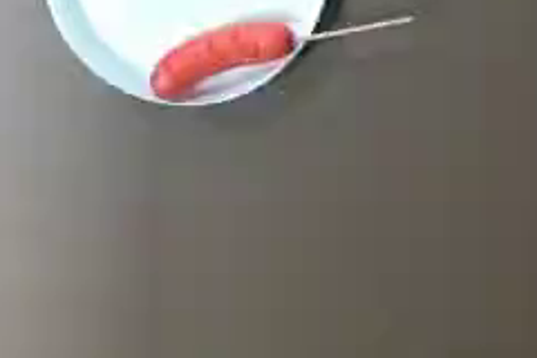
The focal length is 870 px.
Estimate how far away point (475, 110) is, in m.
0.587
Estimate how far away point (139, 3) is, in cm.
57.3
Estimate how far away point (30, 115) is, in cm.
60.1
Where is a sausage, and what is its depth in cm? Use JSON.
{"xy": [253, 41], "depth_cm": 55.1}
